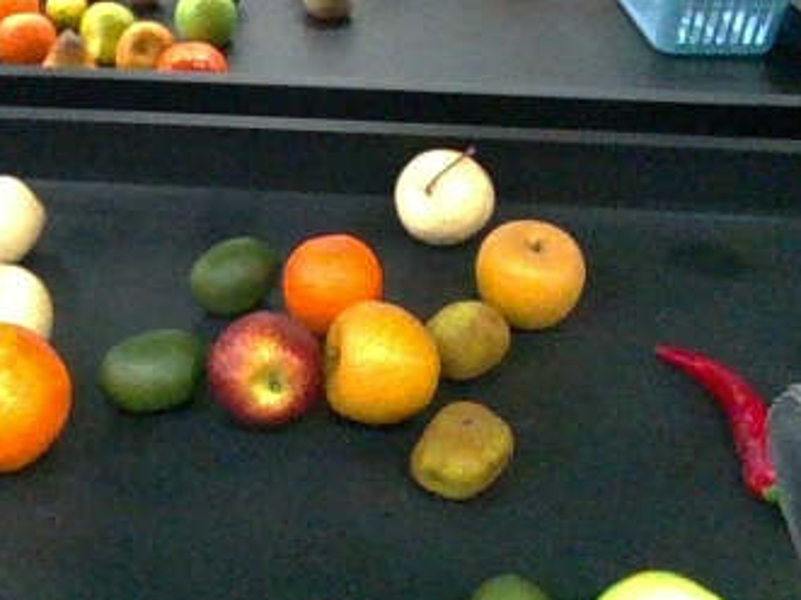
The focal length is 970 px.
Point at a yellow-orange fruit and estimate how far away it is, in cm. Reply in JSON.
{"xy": [383, 364], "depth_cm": 66.8}
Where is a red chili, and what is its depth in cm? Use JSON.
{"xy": [744, 412], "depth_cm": 66.8}
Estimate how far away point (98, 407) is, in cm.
71.8
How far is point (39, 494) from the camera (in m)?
0.65
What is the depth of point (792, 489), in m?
0.10
